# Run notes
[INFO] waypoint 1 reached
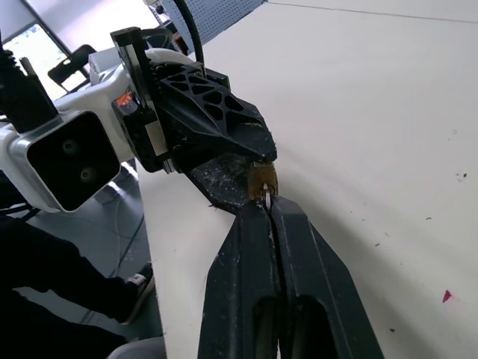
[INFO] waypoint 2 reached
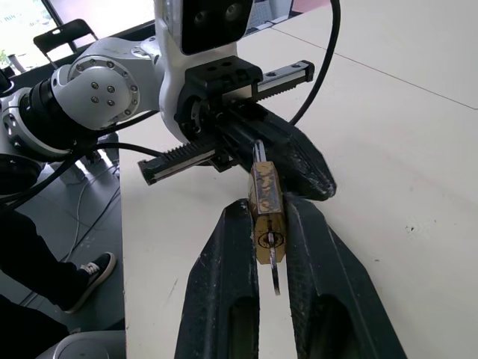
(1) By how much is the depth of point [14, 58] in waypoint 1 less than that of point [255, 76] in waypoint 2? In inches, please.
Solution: 1.7
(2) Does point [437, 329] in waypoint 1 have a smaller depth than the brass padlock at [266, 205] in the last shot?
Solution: No.
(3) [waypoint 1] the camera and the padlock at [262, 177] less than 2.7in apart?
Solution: No.
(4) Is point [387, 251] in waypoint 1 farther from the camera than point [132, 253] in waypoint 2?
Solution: No.
